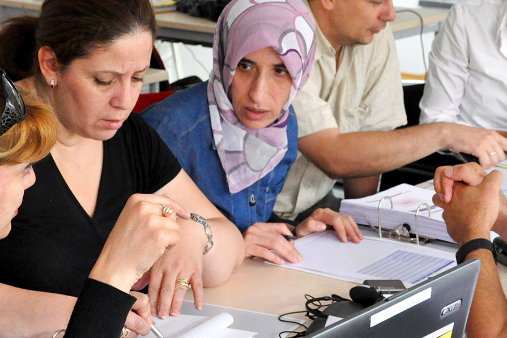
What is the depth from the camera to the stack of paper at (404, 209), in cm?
197.7
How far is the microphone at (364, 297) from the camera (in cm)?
145.3
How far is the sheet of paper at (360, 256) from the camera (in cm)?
177.2
